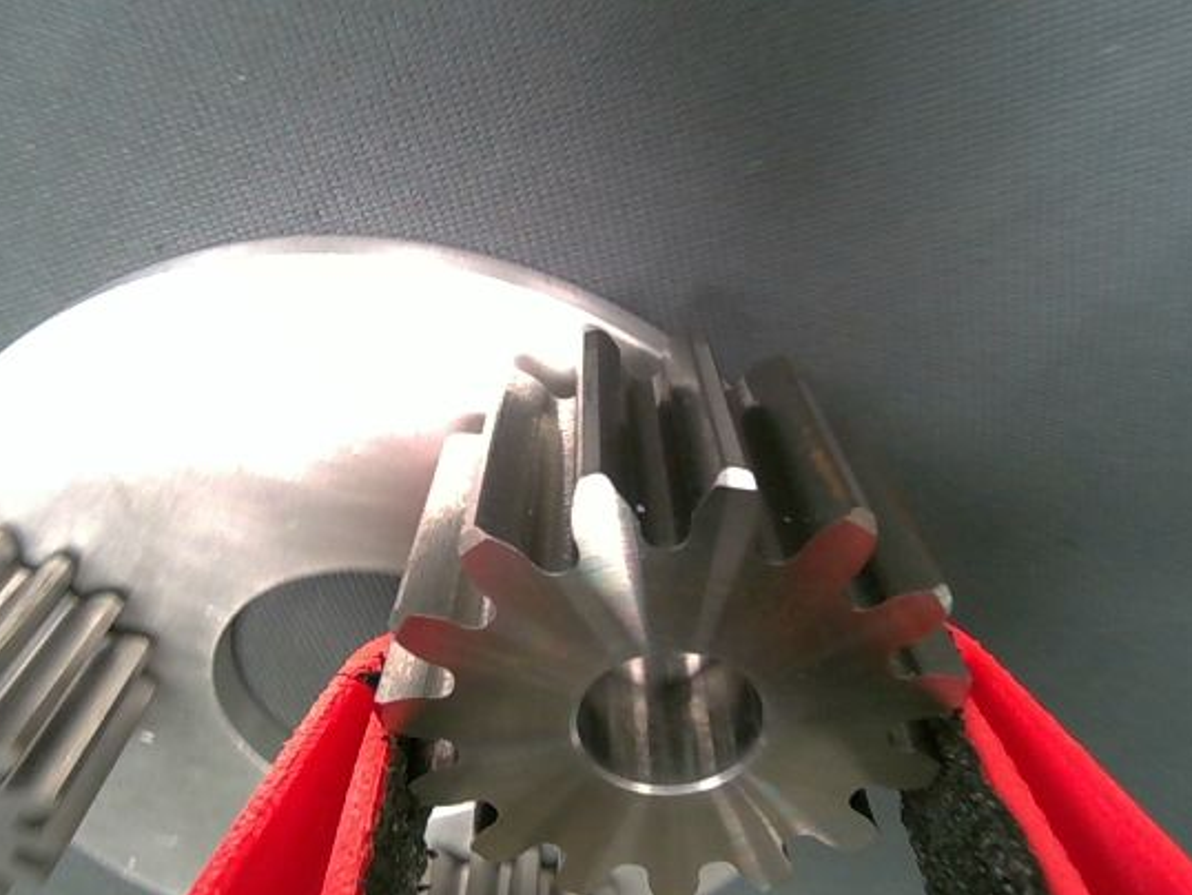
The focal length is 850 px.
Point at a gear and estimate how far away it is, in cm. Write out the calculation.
Position in the image: (652, 645)
Endpoints: (431, 801), (858, 488)
Apparent size = sqrt((858 - 431)^2 + (801 - 488)^2) = 529 px
Actual size ≈ 4.7 cm
Distance from the camera = focal length * actual size / apparent size = 850 * 4.7 / 529 = 7.6 cm
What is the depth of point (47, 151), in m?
0.095
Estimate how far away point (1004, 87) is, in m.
0.091
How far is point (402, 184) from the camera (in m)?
0.096
